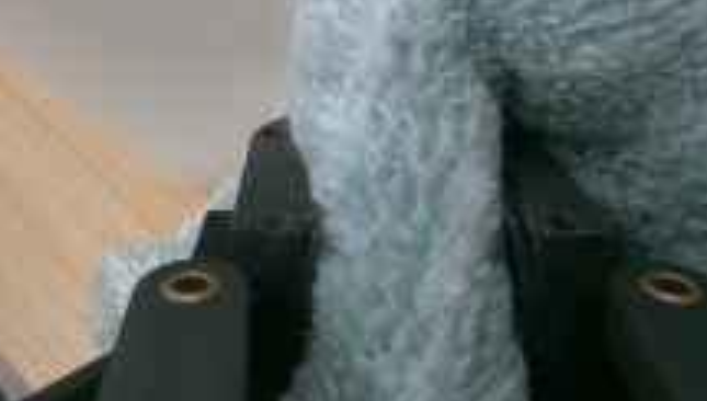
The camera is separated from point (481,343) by 0.076 m.
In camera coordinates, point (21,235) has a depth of 0.191 m.
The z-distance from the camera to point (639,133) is 0.088 m.
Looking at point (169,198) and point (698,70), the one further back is point (169,198).
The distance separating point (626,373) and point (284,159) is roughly 0.045 m.
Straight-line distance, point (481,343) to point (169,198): 0.120 m.
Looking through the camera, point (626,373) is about 0.066 m away.
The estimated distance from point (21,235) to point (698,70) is 0.171 m.
